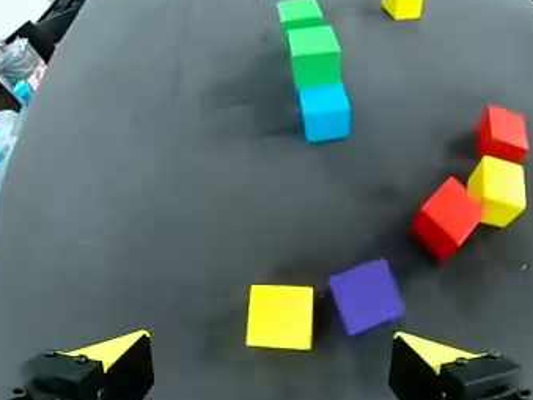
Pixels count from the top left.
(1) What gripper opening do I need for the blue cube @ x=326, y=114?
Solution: 31 millimeters.
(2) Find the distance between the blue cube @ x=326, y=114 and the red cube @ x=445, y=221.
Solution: 98 millimeters.
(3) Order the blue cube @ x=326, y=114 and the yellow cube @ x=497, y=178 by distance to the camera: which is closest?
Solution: The yellow cube.
